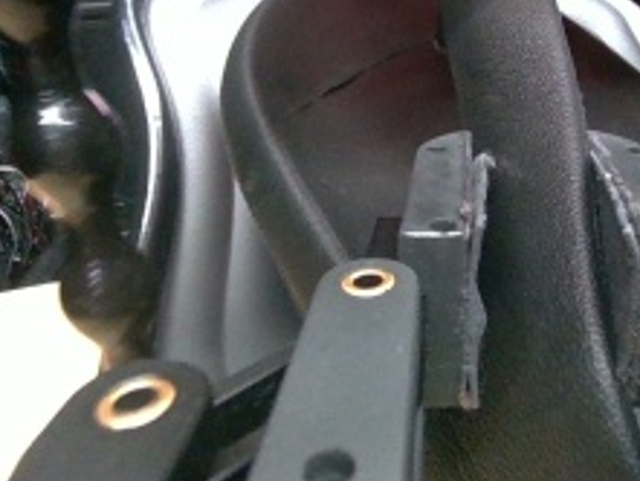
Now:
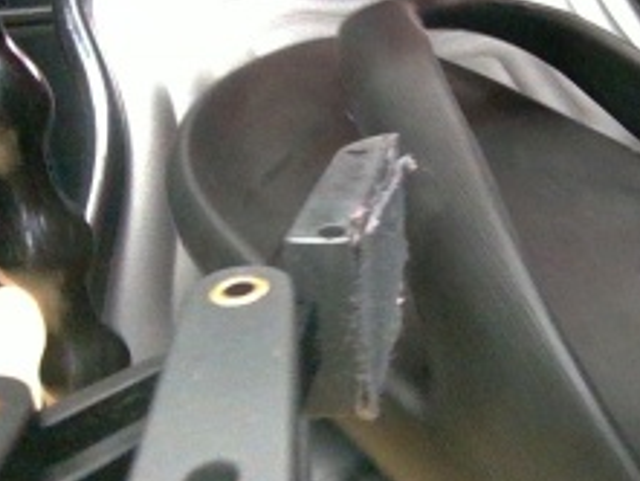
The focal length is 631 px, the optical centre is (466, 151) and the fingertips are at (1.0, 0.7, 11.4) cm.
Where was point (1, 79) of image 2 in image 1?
[78, 127]
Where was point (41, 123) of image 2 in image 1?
[115, 172]
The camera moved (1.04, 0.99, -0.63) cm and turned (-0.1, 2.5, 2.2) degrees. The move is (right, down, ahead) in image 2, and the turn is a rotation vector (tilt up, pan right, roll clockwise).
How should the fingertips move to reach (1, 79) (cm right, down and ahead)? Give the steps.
Match in image 1: (78, 127)
Lens distortion: small
Without the rotation = (78, 127) rotated by (0.1, -2.5, -2.2) degrees = (38, 141)
Disparity in y = 141 - 79 = 62 px
Pixels from centre = 141 - 151 = -10 px
Depth = (focal length × move down - pixels from centre × move ahead) / disparity = (631 × 0.99 - (-10) × (-0.63)) / 62 = (624.69 - 6.3) / 62 = 618.39 / 62 = 10.0 cm
Right of the camera ≈ -7.5 cm
Down from the camera ≈ -1.1 cm
Offset = (right, down, depth) - fingertips = (-7.5, -1.1, 10.0) - (1.0, 0.7, 11.4) = (-8.5, -1.8, -1.4) cm
Between the fingers? no
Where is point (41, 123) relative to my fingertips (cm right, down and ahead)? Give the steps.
Match in image 1: (115, 172)
Lens distortion: small
Without the rotation = (115, 172) rotated by (0.1, -2.5, -2.2) degrees = (79, 186)
Disparity in y = 186 - 123 = 63 px
Pixels from centre = 186 - 151 = 35 px
Depth = (focal length × move down - pixels from centre × move ahead) / disparity = (631 × 0.99 - 35 × (-0.63)) / 63 = (624.69 - (-22.05)) / 63 = 646.74 / 63 = 10.3 cm
Right of the camera = (x - centre x) × depth / focal length = (41 - 466) × 10.3 / 631 = -6.9 cm
Down from the camera = (y - centre y) × depth / focal length = (123 - 151) × 10.3 / 631 = -0.5 cm
Offset = (right, down, depth) - fingertips = (-6.9, -0.5, 10.3) - (1.0, 0.7, 11.4) = (-7.9, -1.2, -1.1) cm
Between the fingers? no
